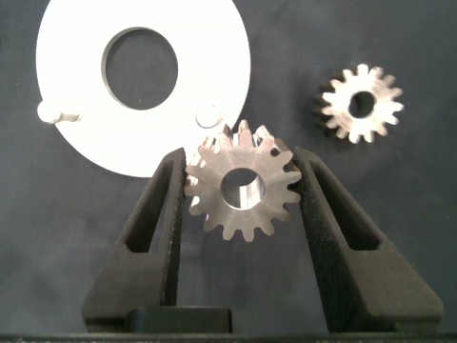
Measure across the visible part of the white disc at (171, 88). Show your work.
Real size ≈ 13.6 cm
Endpoints: (40, 88), (248, 88)
Size in pixels = 248 - 40 = 208 px
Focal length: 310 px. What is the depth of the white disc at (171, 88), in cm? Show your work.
Distance from the camera = focal length * real size / size in pixels = 310 * 13.6 / 208 = 20.3 cm
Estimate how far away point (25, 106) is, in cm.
21.5
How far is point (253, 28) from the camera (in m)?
0.189
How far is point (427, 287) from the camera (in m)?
0.066
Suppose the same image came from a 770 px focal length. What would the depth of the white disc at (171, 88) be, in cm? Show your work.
Distance from the camera = focal length * real size / size in pixels = 770 * 13.6 / 208 = 50.3 cm
